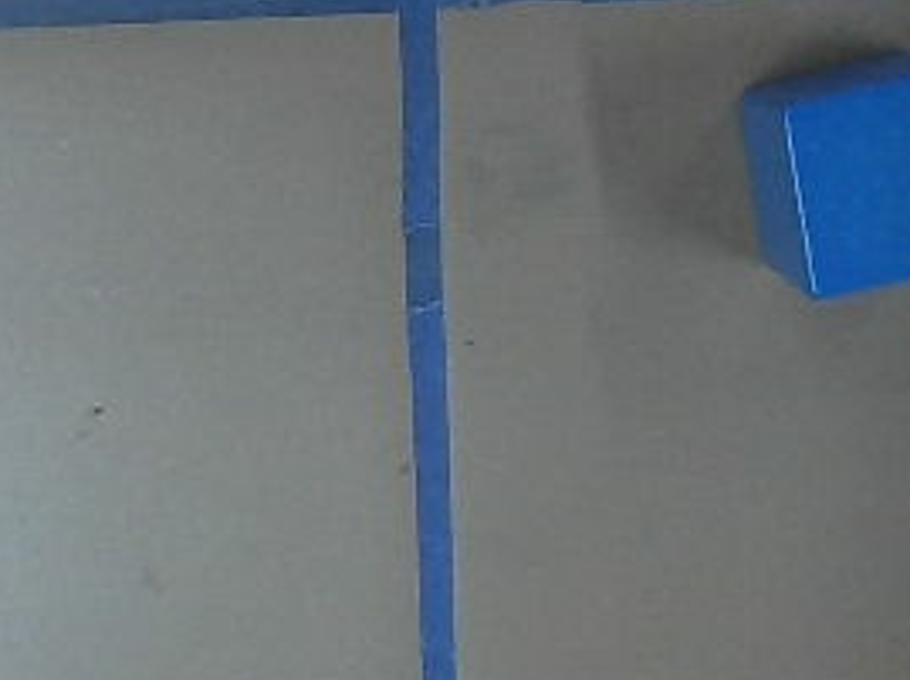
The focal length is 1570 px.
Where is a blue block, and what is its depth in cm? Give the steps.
Pixel: (874, 157)
Edges: (857, 65), (895, 282)
Apparent size = sqrt((895 - 857)**2 + (282 - 65)**2) = 220 px
Actual size ~ 5.4 cm
Depth = focal length * actual size / apparent size = 1570 * 5.4 / 220 = 38.5 cm
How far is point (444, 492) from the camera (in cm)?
45.1
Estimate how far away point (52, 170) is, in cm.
42.2
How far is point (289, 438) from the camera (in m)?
0.45
